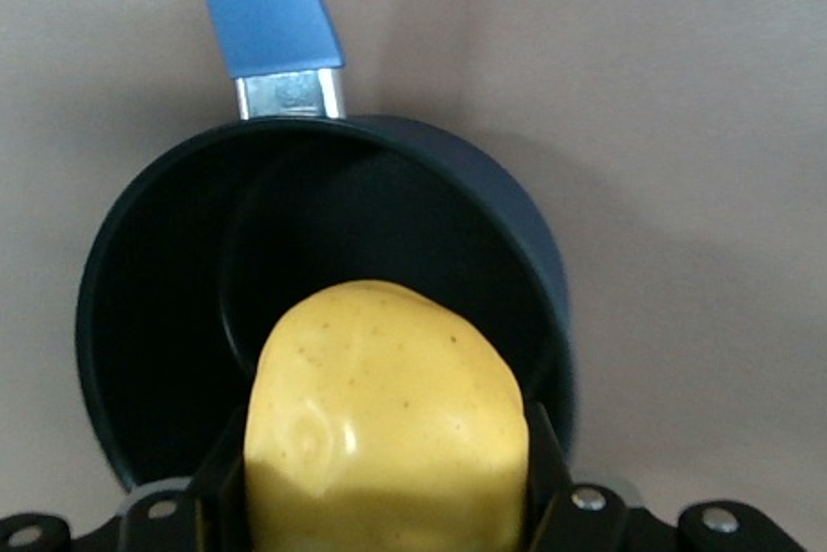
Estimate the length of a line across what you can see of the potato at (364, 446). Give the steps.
True size ≈ 5.3 cm
Edges: (245, 446), (527, 446)
Size in pixels = 527 - 245 = 282 px
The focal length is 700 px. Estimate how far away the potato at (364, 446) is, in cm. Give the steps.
Distance from the camera = focal length × true size / size in pixels = 700 × 5.3 / 282 = 13.2 cm
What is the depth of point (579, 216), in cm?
28.0
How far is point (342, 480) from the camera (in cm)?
11.9
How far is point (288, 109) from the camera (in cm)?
21.4
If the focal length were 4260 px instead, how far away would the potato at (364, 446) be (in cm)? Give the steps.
Distance from the camera = focal length × true size / size in pixels = 4260 × 5.3 / 282 = 80.1 cm
